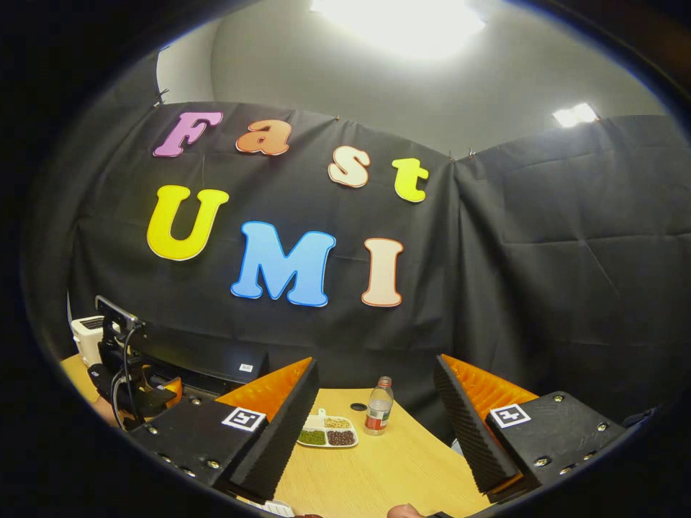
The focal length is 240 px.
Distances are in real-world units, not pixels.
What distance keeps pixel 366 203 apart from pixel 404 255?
28.1 cm

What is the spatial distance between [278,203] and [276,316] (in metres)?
0.451

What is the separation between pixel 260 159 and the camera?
808 millimetres

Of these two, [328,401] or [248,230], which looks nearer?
[328,401]

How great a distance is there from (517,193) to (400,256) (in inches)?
25.07

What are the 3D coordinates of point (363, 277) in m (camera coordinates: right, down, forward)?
(0.066, 0.076, 0.843)

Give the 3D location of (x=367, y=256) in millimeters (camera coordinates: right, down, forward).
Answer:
(81, -11, 863)

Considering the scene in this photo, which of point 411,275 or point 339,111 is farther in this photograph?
point 339,111

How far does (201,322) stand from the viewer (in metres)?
0.668

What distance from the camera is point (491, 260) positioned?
839 mm

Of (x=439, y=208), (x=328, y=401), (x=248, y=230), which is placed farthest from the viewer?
(x=439, y=208)

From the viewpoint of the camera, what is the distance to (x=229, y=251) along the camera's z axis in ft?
2.411

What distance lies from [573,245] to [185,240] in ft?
4.543

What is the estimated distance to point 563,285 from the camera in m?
0.527

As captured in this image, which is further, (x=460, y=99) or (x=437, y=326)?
(x=460, y=99)

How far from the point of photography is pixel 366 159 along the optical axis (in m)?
0.946

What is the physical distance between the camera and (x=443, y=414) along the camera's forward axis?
72.2 cm

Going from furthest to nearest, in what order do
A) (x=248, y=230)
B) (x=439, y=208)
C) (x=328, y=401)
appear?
(x=439, y=208) > (x=248, y=230) > (x=328, y=401)

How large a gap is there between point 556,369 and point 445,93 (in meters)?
2.016

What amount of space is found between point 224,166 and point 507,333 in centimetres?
132.2

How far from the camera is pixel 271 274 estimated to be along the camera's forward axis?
762mm

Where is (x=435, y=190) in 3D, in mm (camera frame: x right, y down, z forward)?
(436, -389, 1038)

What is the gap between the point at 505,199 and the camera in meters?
0.827
